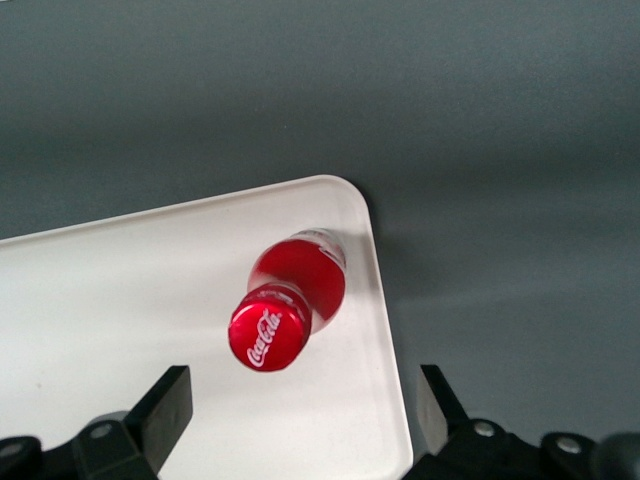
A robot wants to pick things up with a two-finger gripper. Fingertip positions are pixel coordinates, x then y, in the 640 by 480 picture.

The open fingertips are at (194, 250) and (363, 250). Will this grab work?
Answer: No

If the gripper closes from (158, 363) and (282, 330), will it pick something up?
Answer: No

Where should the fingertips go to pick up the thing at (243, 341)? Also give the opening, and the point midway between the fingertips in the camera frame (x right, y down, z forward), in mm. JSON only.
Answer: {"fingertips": [[230, 279], [332, 340]], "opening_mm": 50, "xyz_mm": [-18, 29, 161]}

